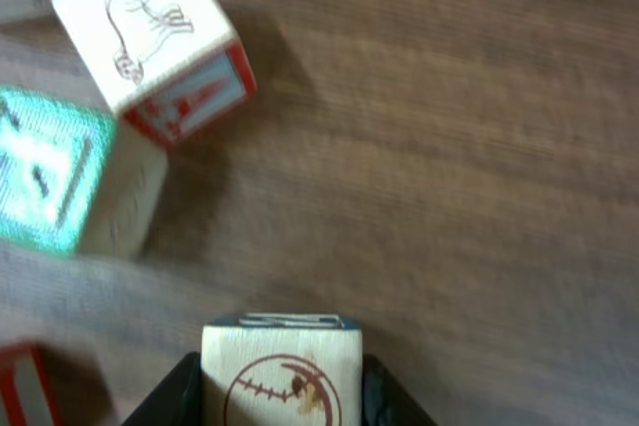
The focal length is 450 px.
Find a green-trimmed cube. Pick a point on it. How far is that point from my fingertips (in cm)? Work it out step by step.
Where the fingertips would meet: pixel (282, 376), depth ≈ 9.5 cm
Green-trimmed cube: pixel (61, 172), depth ≈ 8.8 cm
Forward = object depth - fingertip depth = 8.8 - 9.5 = -0.7 cm
Right of the fingertips ≈ -4.4 cm
Down from the fingertips ≈ -4.3 cm
Total distance = √(forward² + right² + down²) = √((-0.7)² + (-4.4)² + (-4.3)²) = 6.2 cm
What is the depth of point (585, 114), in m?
0.112
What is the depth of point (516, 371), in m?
0.105
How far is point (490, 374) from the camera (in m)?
0.106
